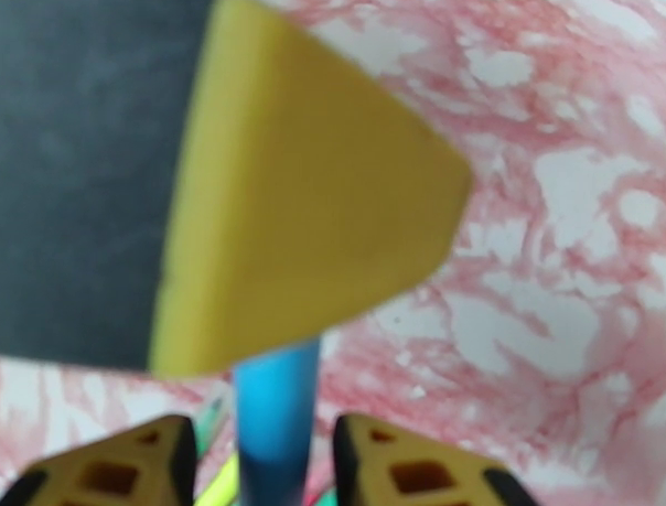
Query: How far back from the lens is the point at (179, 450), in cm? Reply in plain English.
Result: The depth of the point at (179, 450) is 7.7 centimeters.
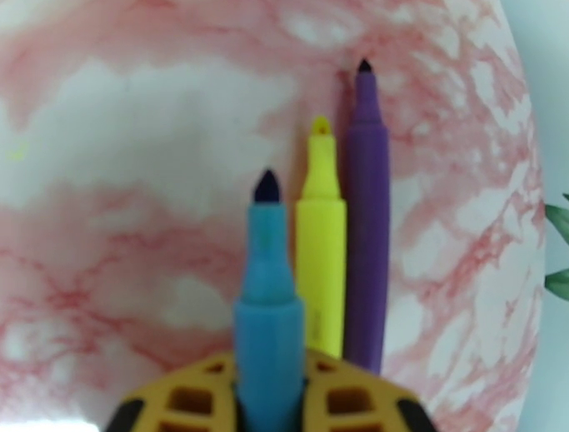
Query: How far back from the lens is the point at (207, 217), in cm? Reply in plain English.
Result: The depth of the point at (207, 217) is 9.7 centimeters.
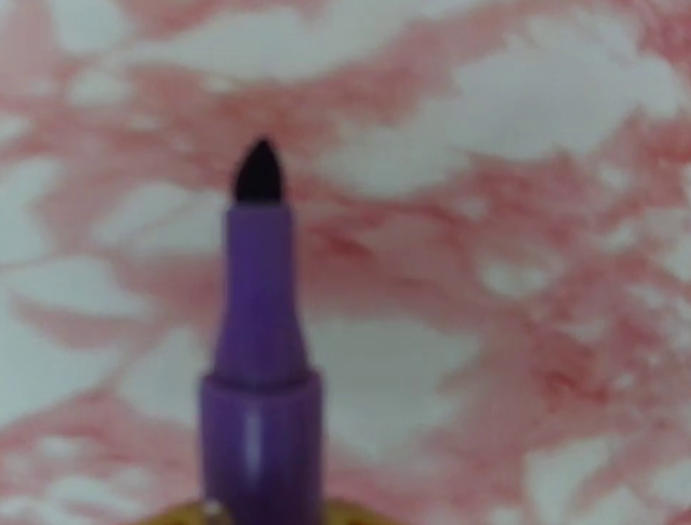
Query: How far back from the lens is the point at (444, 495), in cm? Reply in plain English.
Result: The depth of the point at (444, 495) is 18.3 centimeters.
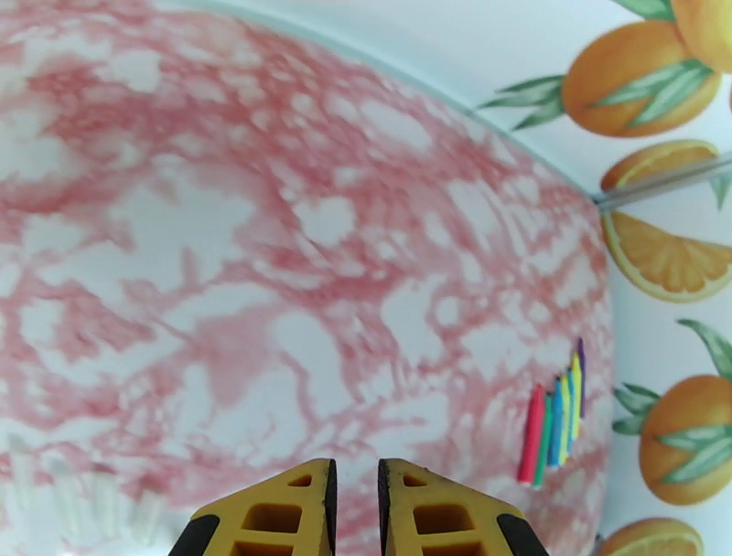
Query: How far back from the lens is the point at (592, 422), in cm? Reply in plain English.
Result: The depth of the point at (592, 422) is 50.4 centimeters.
